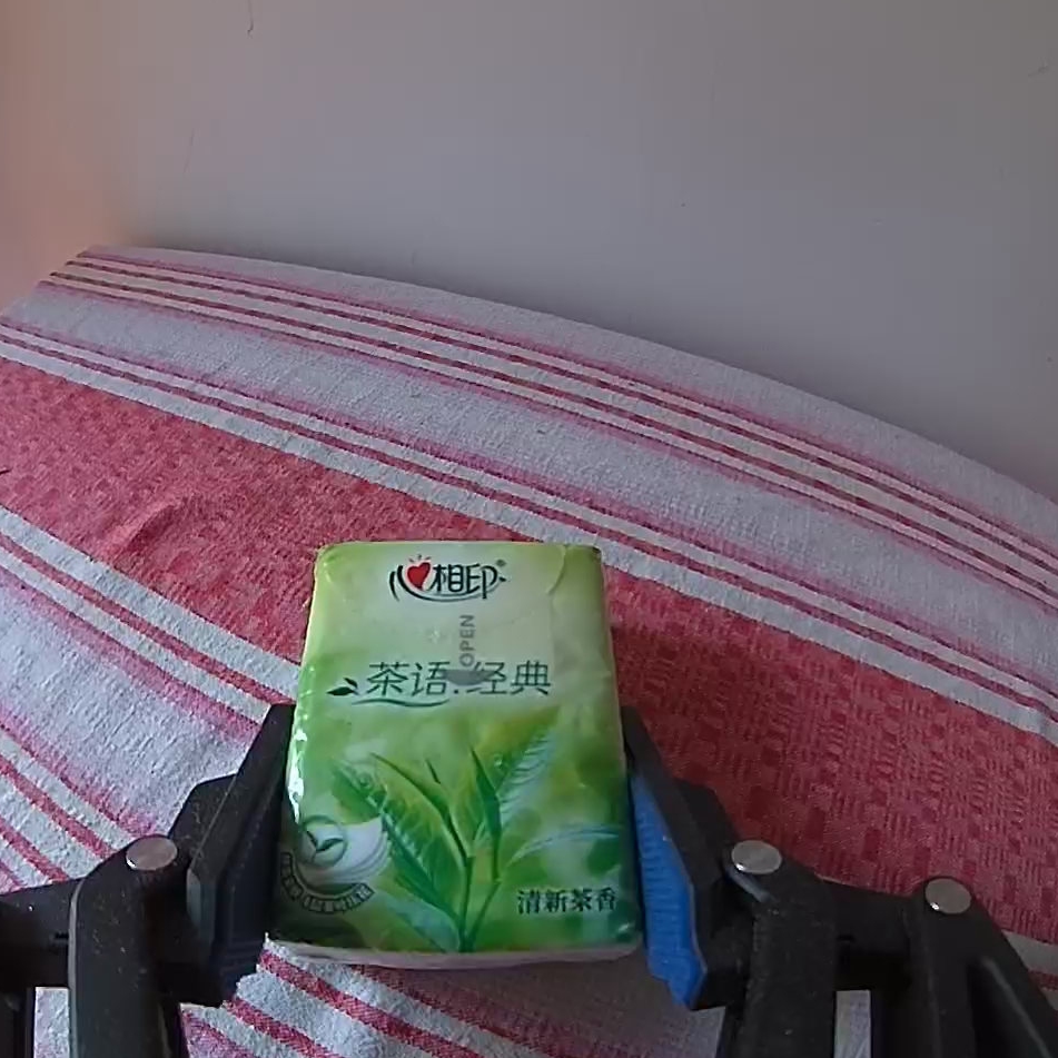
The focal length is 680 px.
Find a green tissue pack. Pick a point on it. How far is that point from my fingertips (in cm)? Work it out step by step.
Where the fingertips would meet: at (441, 724), depth: about 13.1 cm
Green tissue pack: at (455, 762), depth: about 9.2 cm
Ahead = object depth - fingertip depth = 9.2 - 13.1 = -3.9 cm
Right of the fingertips: about 0.2 cm
Down from the fingertips: about -0.5 cm
Total distance = sqrt(ahead^2 + right^2 + down^2) = sqrt((-3.9)^2 + 0.2^2 + (-0.5)^2) = 3.9 cm
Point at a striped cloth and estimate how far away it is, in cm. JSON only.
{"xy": [29, 616], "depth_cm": 14.7}
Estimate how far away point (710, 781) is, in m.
0.121
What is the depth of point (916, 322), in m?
0.174
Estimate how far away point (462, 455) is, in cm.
18.0
